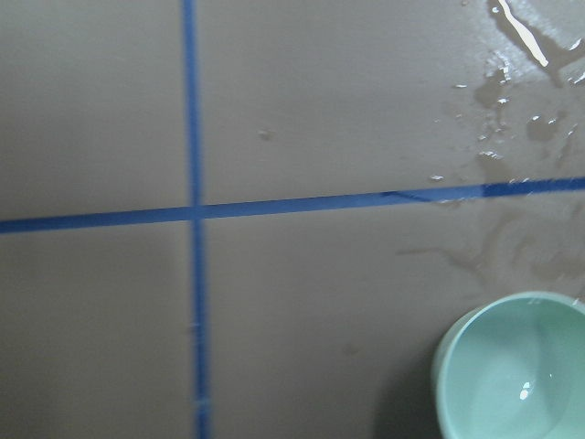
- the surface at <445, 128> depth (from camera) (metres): 0.319
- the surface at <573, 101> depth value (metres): 0.323
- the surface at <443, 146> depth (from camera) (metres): 0.318
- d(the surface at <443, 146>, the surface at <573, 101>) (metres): 0.108
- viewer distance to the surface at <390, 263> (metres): 0.309
